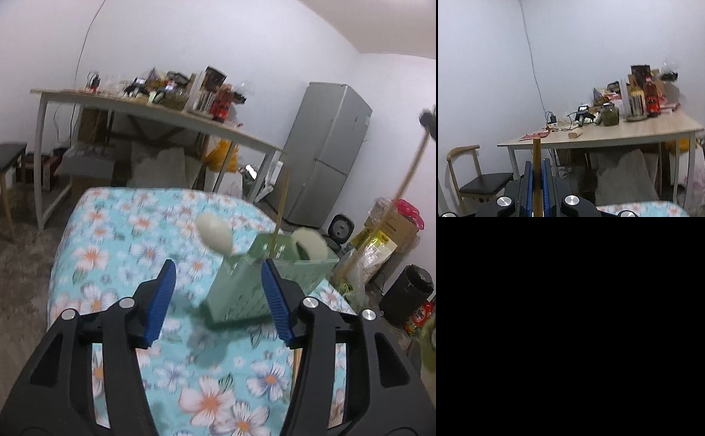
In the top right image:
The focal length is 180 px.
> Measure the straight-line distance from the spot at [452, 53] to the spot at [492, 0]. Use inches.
About 45.4 inches.
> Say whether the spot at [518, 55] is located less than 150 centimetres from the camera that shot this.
No.
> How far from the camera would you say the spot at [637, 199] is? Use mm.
About 1262 millimetres from the camera.
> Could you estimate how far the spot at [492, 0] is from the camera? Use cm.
Approximately 199.1 centimetres.
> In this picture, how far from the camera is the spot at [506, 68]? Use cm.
Roughly 203.8 centimetres.
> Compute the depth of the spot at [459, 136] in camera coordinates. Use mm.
Looks like 1325 millimetres.
